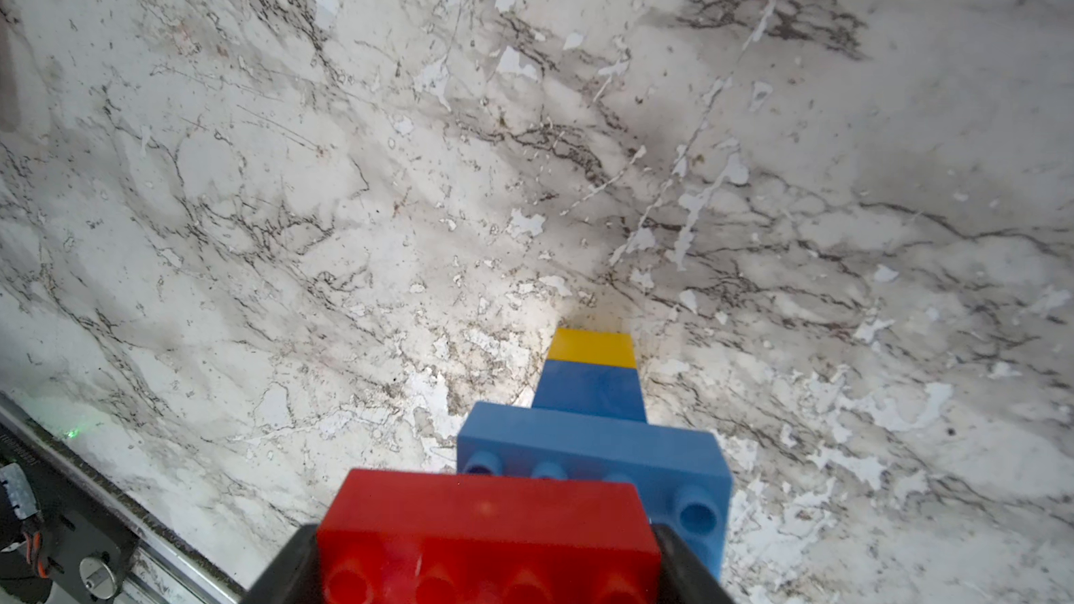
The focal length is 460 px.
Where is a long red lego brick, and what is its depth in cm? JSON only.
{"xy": [494, 579], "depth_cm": 7.9}
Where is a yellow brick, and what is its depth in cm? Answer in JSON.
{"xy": [585, 347], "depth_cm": 18.3}
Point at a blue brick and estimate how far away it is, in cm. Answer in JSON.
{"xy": [512, 441], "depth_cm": 12.2}
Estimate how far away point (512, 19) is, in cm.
18.2
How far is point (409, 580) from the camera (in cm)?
8.0
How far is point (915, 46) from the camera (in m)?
0.151
